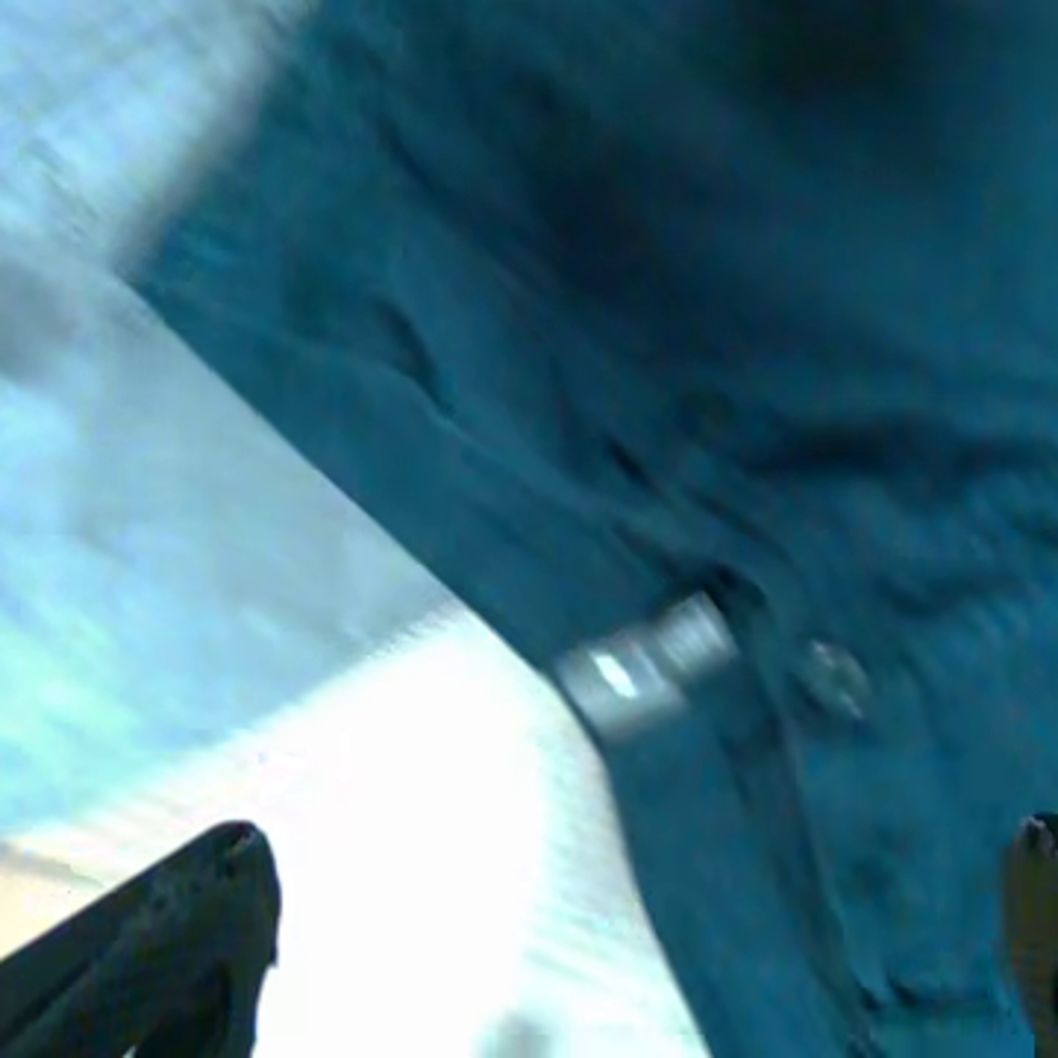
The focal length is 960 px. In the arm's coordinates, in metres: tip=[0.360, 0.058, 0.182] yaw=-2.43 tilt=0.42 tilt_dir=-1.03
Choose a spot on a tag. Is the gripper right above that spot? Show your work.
Tag: at (650, 662)
Where the gripper would land: (587, 617)
Gap right in the picture ≈ 0.019 m
Gap up in the picture ≈ -0.013 m
Picture right, in the arm's axes = (cos(yaw), sin(yaw)) = (cos(-2.43), sin(-2.43)) = (-0.757, -0.653)
Picture up, in the arm's axes = (-sin(yaw), cos(yaw)) = (0.653, -0.757)
Move = gap right × picture right + gap up × picture up = 0.019 × (-0.757, -0.653) + (-0.013) × (0.653, -0.757) = (-0.023, -0.003) m
Goal = tip + move = (0.360, 0.058) + (-0.023, -0.003) = (0.337, 0.055) m
Distance to move = √((-0.023)² + (-0.003)²) = 0.023 m
Lined up (within 0.02 m)? 0.023 ≥ 0.02, so no
